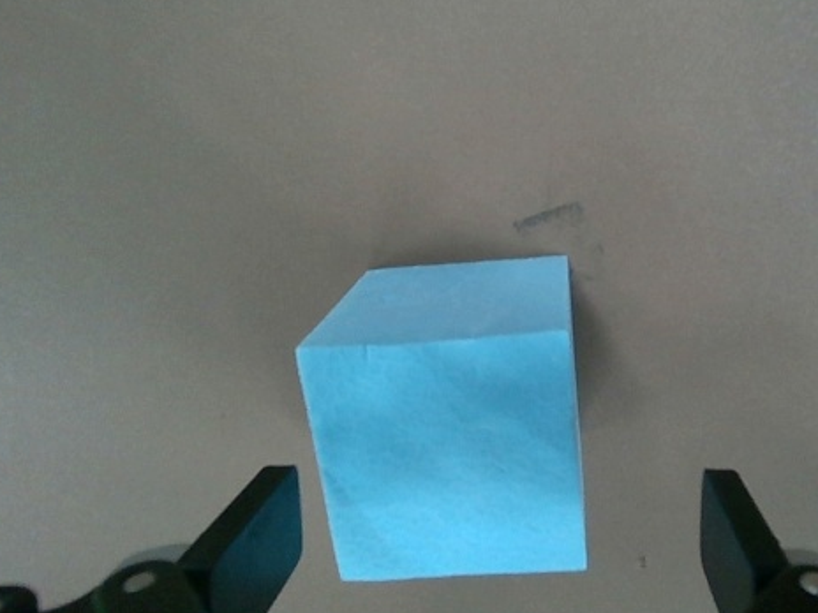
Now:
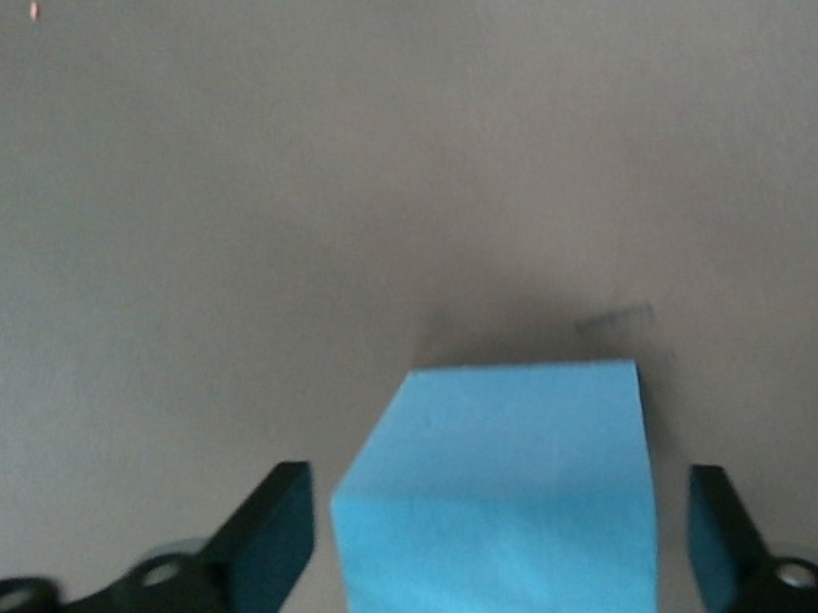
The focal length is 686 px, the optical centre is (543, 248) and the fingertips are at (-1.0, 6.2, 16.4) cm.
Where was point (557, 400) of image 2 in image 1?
[495, 282]
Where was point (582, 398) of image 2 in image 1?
[517, 281]
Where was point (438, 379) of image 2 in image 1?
[392, 273]
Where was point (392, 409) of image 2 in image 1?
[351, 293]
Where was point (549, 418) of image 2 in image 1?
[486, 294]
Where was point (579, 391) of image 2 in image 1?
[515, 276]
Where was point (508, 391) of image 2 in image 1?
[453, 278]
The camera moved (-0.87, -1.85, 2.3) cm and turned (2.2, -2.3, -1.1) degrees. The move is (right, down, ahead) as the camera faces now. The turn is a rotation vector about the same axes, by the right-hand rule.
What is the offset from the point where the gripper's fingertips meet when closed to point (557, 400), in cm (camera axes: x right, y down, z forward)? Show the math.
In image 1: (495, 282)
Lens distortion: small
Without the rotation = (495, 282) rotated by (-2.2, 2.3, 1.1) degrees = (522, 308)
Disparity in y = 308 - 400 = -92 px
Pixels from centre = 308 - 248 = 60 px
Depth = (focal length · move down - pixels from centre · move ahead) / disparity = (686 · (-1.85) - 60 · 2.3) / (-92) = (-1269.1 - 138) / (-92) = -1407.1 / (-92) = 15.3 cm
Right of the camera = (x - centre x) · depth / focal length = (557 - 543) · 15.3 / 686 = 0.3 cm
Down from the camera = (y - centre y) · depth / focal length = (400 - 248) · 15.3 / 686 = 3.4 cm
From the fingertips = (right, down, depth) - fingertips = (0.3, 3.4, 15.3) - (-1.0, 6.2, 16.4) = (1.3, -2.8, -1.1) cm
If I closed now, would that point be between the fingertips? no
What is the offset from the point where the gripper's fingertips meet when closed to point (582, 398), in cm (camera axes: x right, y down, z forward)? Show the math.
In image 1: (517, 281)
Lens distortion: small
Without the rotation = (517, 281) rotated by (-2.2, 2.3, 1.1) degrees = (544, 307)
Disparity in y = 307 - 398 = -91 px
Pixels from centre = 307 - 248 = 59 px
Depth = (focal length · move down - pixels from centre · move ahead) / disparity = (686 · (-1.85) - 59 · 2.3) / (-91) = (-1269.1 - 135.7) / (-91) = -1404.8 / (-91) = 15.4 cm
Right of the camera = (x - centre x) · depth / focal length = (582 - 543) · 15.4 / 686 = 0.9 cm
Down from the camera = (y - centre y) · depth / focal length = (398 - 248) · 15.4 / 686 = 3.4 cm
From the fingertips = (right, down, depth) - fingertips = (0.9, 3.4, 15.4) - (-1.0, 6.2, 16.4) = (1.9, -2.8, -1.0) cm
If I closed now, would that point be between the fingertips? no
